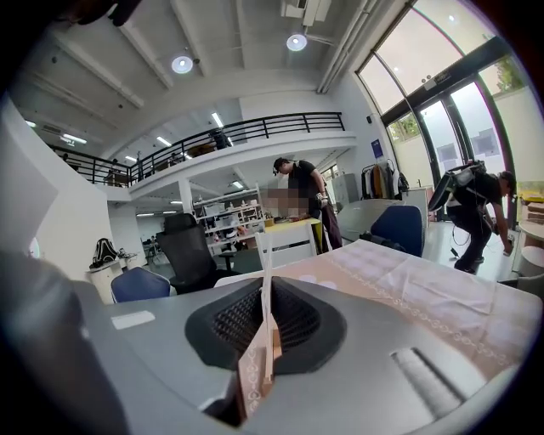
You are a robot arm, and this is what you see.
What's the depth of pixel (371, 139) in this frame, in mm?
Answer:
Its depth is about 2737 mm.
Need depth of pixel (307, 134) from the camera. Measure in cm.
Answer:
I'd estimate 317.9 cm.
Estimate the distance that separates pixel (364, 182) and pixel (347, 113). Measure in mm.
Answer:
The distance is about 2463 mm.
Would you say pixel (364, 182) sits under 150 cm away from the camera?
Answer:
no
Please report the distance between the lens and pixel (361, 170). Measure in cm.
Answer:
About 348.4 cm.
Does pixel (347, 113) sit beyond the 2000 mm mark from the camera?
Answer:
yes
